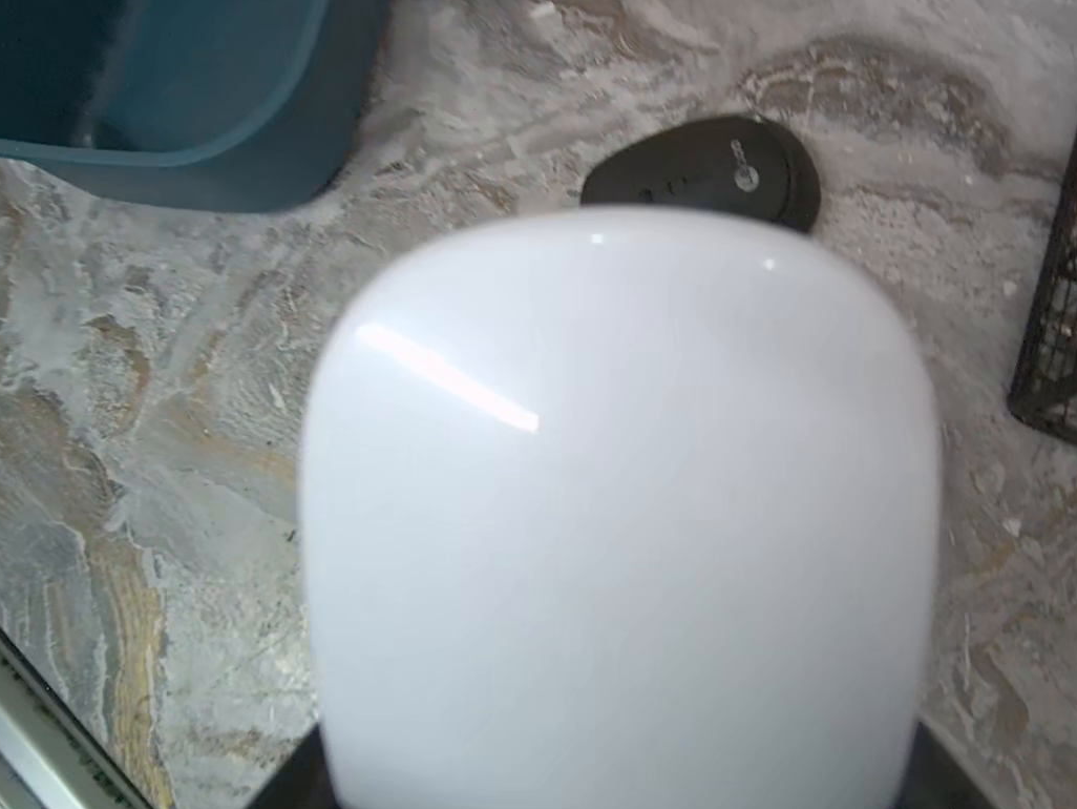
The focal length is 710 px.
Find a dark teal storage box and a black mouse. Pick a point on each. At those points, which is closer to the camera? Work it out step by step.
Dark teal storage box: at (168, 14), depth: about 36.5 cm
Black mouse: at (721, 163), depth: about 27.6 cm
Depths: 27.6 < 36.5
Answer: black mouse
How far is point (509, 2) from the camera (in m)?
0.350
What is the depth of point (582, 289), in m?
0.058
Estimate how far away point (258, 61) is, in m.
0.350
